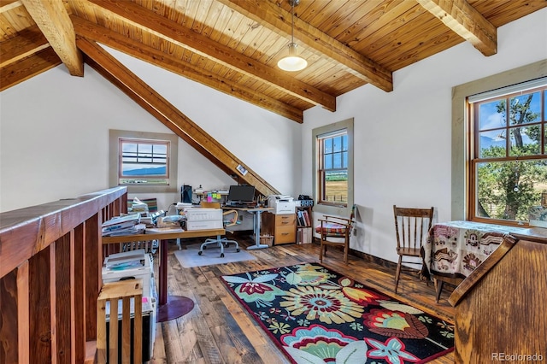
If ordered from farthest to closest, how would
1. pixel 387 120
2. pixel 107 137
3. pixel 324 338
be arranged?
pixel 107 137 > pixel 387 120 > pixel 324 338

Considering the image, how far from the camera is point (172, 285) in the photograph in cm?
304

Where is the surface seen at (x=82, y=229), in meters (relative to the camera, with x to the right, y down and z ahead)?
(-0.77, 0.19, 1.06)

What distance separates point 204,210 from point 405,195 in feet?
8.53

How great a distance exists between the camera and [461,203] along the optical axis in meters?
2.86

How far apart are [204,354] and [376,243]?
112 inches

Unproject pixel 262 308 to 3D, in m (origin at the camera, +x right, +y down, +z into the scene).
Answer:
(-0.10, 1.21, 2.52)

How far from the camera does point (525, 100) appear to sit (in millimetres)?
2525

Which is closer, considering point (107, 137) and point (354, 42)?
point (354, 42)

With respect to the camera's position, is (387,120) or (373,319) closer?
(373,319)

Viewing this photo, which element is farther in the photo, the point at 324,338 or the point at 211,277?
the point at 211,277

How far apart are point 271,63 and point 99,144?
3.43m

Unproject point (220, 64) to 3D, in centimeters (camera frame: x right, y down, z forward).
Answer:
(-81, -182, 406)

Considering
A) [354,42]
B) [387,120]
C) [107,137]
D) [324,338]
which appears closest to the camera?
[324,338]

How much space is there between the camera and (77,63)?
422 cm

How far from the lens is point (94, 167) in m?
4.76

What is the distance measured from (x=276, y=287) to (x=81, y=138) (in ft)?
14.2

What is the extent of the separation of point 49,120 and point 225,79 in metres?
3.10

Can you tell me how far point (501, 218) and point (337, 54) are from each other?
8.19ft

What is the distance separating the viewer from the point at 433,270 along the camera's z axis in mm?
2650

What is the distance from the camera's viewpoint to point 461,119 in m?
2.87

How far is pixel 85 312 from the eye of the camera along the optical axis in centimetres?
121

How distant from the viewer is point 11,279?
0.52m
